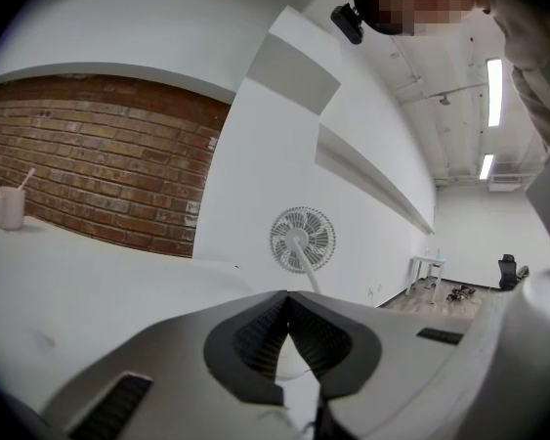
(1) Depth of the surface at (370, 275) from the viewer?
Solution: approximately 123.9 cm
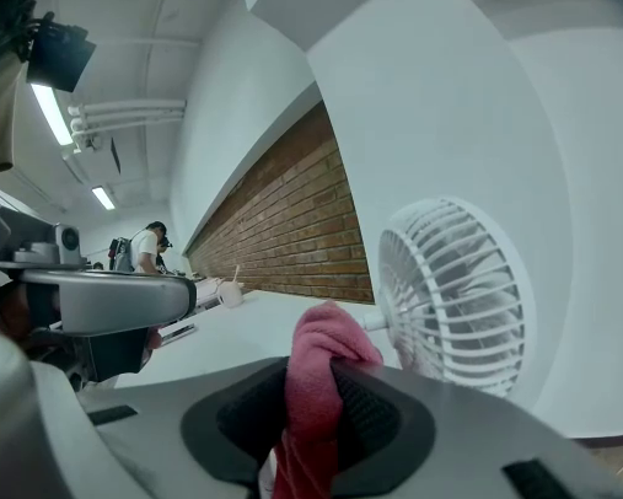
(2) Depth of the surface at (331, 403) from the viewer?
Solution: approximately 7.7 cm
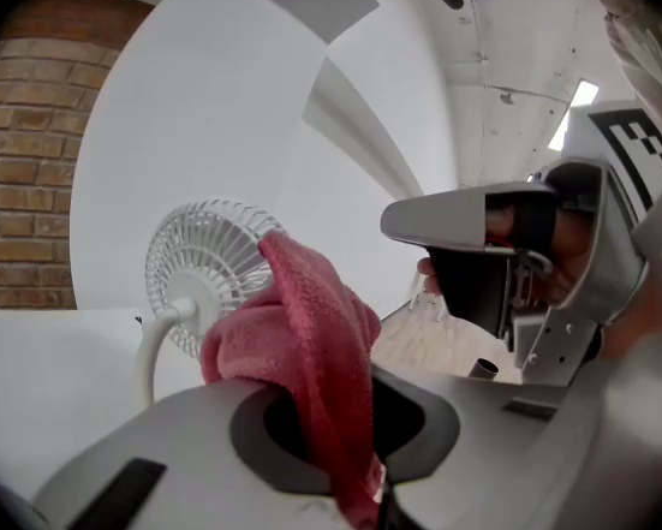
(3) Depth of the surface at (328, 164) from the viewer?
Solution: approximately 72.8 cm
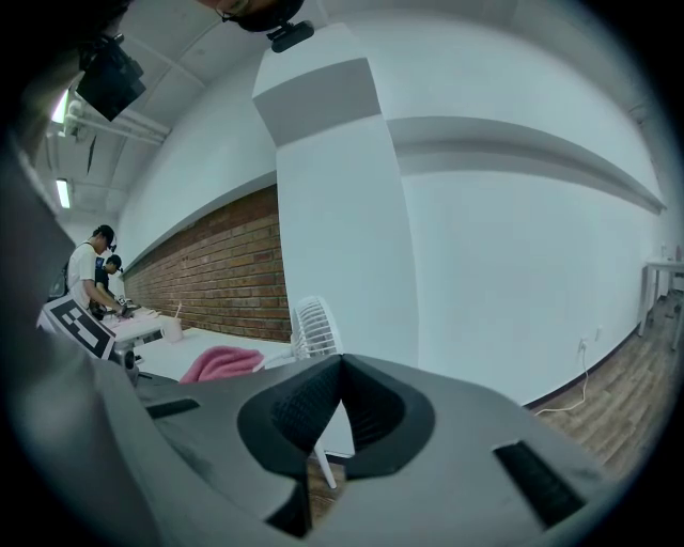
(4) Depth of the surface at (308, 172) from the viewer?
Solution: approximately 47.2 cm
